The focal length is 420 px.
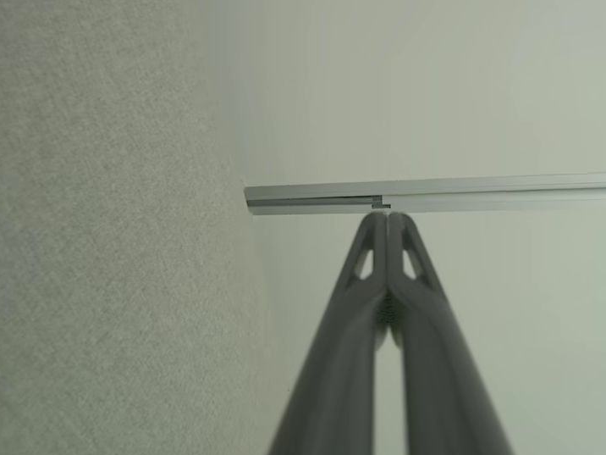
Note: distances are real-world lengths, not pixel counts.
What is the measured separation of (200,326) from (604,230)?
28.47 inches

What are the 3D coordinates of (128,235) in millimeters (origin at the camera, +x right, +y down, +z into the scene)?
(-96, 4, 262)

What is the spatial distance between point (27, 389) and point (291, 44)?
0.56m

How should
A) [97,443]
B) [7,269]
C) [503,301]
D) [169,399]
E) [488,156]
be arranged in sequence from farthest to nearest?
[503,301]
[488,156]
[169,399]
[97,443]
[7,269]

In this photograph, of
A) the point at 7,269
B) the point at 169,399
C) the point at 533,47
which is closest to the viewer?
the point at 7,269

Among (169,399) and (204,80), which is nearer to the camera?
(169,399)

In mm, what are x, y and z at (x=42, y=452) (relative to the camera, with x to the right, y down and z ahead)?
(-109, 96, 207)

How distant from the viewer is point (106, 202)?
9.68 inches

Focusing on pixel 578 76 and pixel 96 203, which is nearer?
pixel 96 203

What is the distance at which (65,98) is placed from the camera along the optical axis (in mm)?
219

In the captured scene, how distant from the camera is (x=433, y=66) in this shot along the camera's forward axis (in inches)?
23.67

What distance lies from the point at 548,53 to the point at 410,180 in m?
0.30

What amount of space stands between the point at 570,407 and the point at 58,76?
3.668 feet

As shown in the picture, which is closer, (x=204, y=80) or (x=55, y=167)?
(x=55, y=167)

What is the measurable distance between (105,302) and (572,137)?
2.244 ft

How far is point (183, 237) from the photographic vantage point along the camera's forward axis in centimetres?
31.7

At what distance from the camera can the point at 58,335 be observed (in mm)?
216

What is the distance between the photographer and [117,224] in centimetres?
25.3

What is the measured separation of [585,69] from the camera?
0.55 metres

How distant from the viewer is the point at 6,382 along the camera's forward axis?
0.629ft

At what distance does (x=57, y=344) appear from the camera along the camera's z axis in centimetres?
21.4

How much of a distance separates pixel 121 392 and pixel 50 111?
0.15 meters

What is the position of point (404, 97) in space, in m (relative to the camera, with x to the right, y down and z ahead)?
(0.163, -0.211, 0.636)
